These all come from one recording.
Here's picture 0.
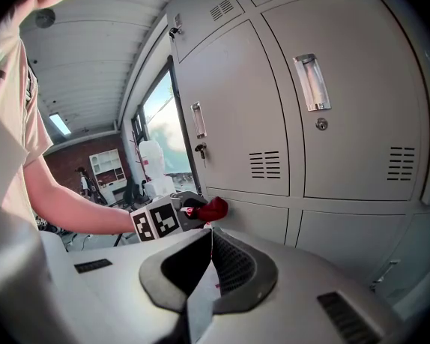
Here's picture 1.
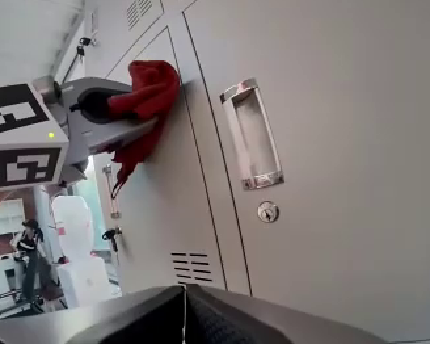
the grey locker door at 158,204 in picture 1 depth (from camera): 10.8 inches
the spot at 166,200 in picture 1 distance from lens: 10.4 inches
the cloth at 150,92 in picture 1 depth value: 7.8 inches
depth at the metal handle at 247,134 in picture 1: 7.7 inches
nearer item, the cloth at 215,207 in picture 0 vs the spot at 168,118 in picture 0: The cloth at 215,207 in picture 0
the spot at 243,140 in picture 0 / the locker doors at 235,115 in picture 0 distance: 2.5 inches
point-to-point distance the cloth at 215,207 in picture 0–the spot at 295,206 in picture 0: 7.5 inches
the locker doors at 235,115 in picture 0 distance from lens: 9.6 inches
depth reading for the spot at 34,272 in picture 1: 44.7 inches
